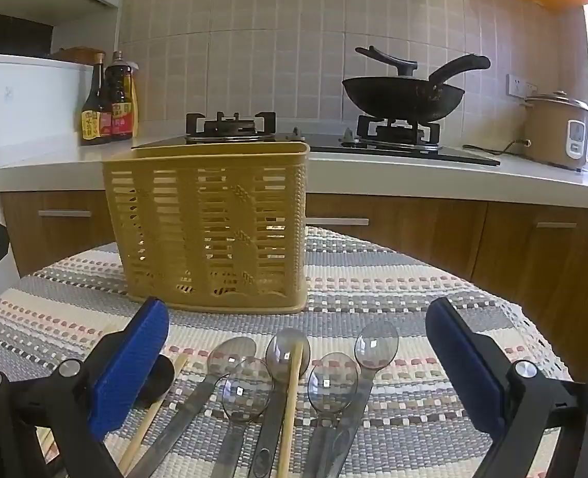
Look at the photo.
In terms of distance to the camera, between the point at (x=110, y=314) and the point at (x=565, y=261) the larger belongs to the point at (x=565, y=261).
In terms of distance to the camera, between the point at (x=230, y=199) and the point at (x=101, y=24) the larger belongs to the point at (x=101, y=24).
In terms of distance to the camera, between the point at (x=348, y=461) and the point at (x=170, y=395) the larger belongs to the point at (x=170, y=395).
